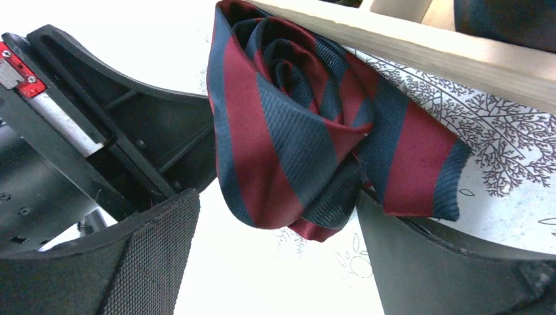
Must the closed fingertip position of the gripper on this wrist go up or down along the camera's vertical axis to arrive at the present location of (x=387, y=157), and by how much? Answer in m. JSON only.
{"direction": "up", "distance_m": 0.020}

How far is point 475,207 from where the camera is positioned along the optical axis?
12.0 cm

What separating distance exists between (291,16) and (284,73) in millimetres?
29

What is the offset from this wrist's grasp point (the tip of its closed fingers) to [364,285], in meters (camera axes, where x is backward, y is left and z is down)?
(-0.002, -0.046, 0.049)

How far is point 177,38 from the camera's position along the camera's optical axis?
27.6 cm

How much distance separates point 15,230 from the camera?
0.402ft

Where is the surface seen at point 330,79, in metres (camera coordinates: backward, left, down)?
(-0.133, -0.023, -0.038)

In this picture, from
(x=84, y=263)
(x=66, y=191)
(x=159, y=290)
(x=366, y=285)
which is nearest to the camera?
(x=84, y=263)

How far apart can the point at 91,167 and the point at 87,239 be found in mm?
47

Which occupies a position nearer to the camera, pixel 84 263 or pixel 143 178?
pixel 84 263

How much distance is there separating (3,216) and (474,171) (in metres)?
0.20

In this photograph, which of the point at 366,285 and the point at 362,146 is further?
the point at 366,285

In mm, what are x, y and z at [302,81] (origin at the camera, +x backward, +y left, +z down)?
(-133, -10, -37)

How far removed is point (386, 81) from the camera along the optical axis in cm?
12.7

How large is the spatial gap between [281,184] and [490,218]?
0.09m

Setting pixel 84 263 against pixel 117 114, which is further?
pixel 117 114

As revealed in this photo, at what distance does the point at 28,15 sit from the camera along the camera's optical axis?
420 millimetres

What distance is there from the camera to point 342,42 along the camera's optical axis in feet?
0.49

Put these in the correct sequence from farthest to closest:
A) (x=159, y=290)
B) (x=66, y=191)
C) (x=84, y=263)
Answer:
(x=66, y=191) > (x=159, y=290) > (x=84, y=263)

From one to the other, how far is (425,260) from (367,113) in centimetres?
6.0

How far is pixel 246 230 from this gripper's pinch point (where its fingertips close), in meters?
0.07

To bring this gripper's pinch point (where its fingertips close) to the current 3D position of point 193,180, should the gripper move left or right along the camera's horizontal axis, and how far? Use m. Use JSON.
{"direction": "left", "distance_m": 0.049}

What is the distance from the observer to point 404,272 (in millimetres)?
96

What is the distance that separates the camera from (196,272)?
248 millimetres

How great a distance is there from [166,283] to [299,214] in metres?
0.06

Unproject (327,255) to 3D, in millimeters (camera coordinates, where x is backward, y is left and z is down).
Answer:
(-166, -27, 55)

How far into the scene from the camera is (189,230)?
0.13 meters
